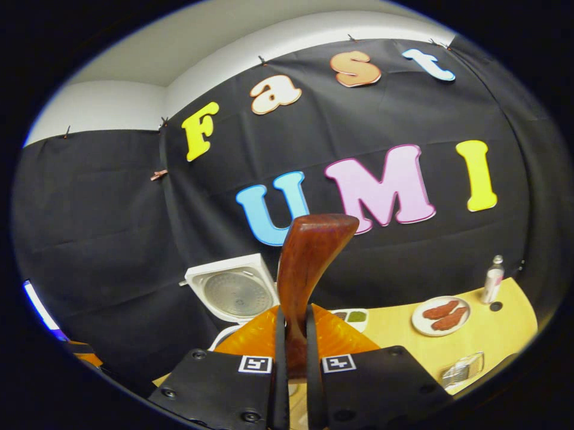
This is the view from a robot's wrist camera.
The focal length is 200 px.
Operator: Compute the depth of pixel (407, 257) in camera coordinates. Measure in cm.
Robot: 60.0 cm
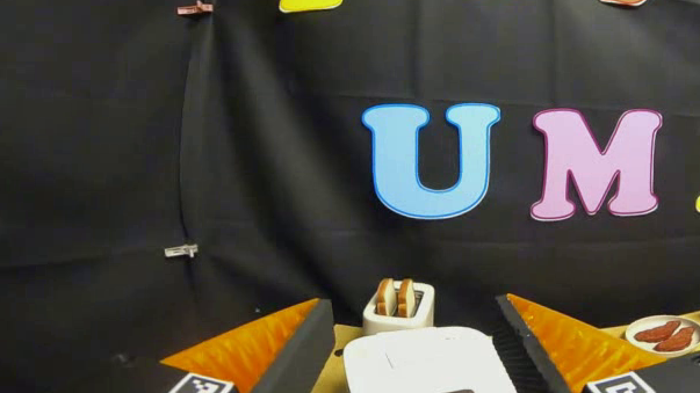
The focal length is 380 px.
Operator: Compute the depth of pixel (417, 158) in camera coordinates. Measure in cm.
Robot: 85.8 cm
